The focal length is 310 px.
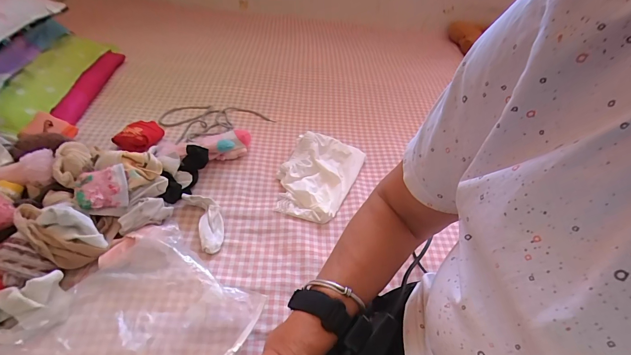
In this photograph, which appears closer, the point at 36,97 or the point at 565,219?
the point at 565,219

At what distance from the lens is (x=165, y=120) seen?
2.525ft

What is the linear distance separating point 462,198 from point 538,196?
0.049m

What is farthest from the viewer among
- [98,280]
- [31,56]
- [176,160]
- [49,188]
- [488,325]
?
[31,56]

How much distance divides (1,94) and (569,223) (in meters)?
0.921

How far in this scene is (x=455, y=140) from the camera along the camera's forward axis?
9.24 inches

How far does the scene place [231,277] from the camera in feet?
1.678

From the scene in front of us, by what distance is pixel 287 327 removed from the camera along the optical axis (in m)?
0.290

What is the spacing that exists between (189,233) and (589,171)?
21.76 inches

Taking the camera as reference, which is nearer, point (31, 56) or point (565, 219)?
point (565, 219)

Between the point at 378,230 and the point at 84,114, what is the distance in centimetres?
74.6

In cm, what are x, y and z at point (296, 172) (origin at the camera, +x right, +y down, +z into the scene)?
(-4.0, -1.0, 65.3)

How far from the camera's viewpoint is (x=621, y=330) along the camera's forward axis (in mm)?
133

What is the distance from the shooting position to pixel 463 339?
0.619 feet

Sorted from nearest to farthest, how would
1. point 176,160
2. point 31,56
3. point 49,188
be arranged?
1. point 49,188
2. point 176,160
3. point 31,56

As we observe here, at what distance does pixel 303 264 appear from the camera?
21.39 inches

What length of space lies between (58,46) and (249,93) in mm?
478

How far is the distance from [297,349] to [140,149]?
22.48 inches

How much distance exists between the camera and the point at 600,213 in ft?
0.466

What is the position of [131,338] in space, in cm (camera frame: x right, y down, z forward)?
(-24.8, 21.7, 42.3)

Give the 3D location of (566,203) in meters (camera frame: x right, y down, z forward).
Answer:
(0.120, 0.012, 0.151)

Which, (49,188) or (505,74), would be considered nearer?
(505,74)

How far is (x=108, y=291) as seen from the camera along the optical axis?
46.0cm
